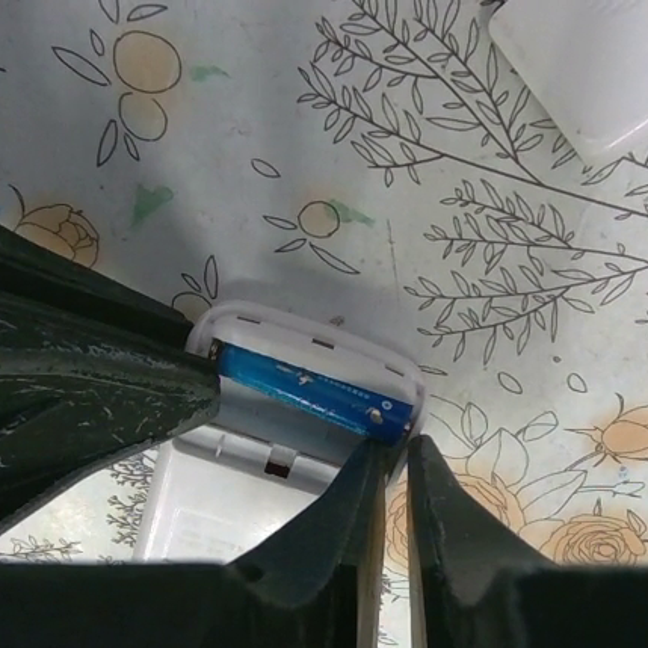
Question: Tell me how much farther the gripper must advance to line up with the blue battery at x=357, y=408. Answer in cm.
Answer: 0.6

